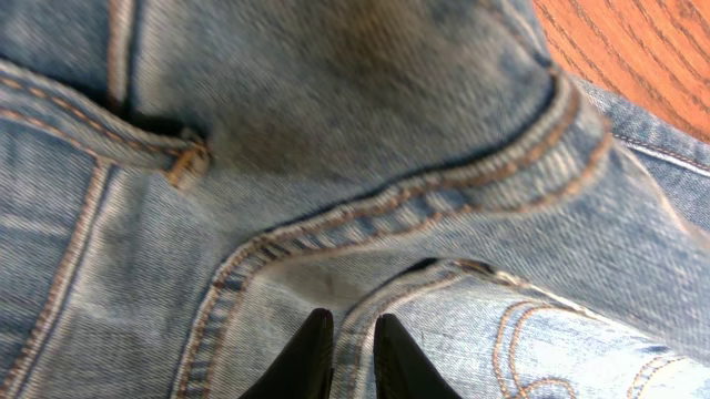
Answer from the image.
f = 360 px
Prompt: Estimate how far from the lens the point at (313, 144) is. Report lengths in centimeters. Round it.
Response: 12 cm

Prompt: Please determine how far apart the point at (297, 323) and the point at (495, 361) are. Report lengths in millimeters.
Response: 88 mm

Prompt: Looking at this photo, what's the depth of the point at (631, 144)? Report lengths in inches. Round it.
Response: 5 in

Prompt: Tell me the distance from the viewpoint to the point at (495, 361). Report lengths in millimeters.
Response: 156 mm

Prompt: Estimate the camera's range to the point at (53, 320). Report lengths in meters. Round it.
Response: 0.13 m

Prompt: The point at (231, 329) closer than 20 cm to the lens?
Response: Yes

